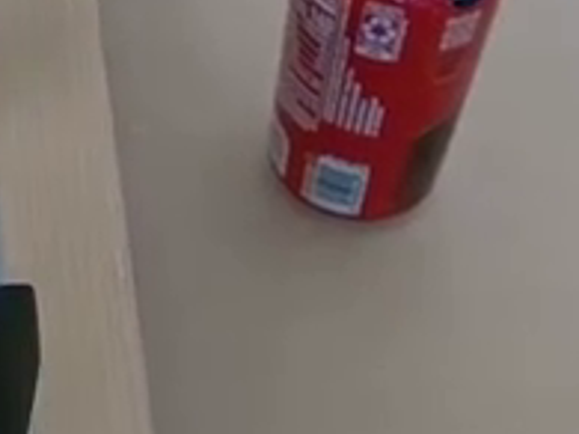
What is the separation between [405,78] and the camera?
0.985 feet

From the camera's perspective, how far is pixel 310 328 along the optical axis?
323 mm

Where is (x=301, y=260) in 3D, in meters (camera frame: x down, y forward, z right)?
(0.015, 0.343, 0.004)

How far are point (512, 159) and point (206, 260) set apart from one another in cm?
13.3

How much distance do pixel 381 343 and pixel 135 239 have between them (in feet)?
0.304

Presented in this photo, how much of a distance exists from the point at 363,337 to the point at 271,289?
1.38 inches

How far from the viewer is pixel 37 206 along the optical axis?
30.1cm

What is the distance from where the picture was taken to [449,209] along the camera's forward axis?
1.202ft

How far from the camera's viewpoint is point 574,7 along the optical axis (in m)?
0.464

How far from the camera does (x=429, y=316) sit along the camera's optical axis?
1.088 ft

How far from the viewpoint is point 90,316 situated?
27.5 cm

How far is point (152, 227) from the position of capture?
345 millimetres

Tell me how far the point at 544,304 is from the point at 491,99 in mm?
106

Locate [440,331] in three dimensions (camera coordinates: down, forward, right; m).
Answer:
(0.038, 0.328, 0.050)

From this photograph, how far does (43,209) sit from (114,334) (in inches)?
2.09

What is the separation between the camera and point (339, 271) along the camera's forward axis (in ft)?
1.118

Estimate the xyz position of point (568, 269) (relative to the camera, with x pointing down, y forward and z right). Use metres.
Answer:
(0.018, 0.353, 0.099)
